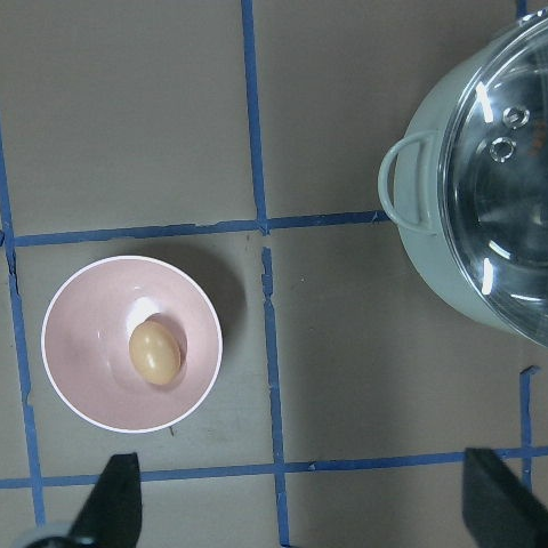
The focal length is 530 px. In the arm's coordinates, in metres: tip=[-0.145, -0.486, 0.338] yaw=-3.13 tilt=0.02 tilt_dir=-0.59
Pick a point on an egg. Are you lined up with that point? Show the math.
Egg: at (153, 352)
Going straight down, the gripper lands at: (276, 303)
Offset right in the image ≈ -0.110 m
Offset up in the image ≈ -0.038 m
Image right, in the arm's axes = (cos(yaw), sin(yaw)) = (cos(-3.13), sin(-3.13)) = (-1.000, -0.012)
Image up, in the arm's axes = (-sin(yaw), cos(yaw)) = (0.012, -1.000)
Move = offset right · image right + offset up · image up = -0.110 · (-1.000, -0.012) + (-0.038) · (0.012, -1.000) = (0.110, 0.039) m
Target = tip + move = (-0.145, -0.486) + (0.110, 0.039) = (-0.035, -0.447) m
Length of the move = √(0.110² + 0.039²) = 0.117 m
Lined up (within 0.02 m)? 0.117 ≥ 0.02, so no
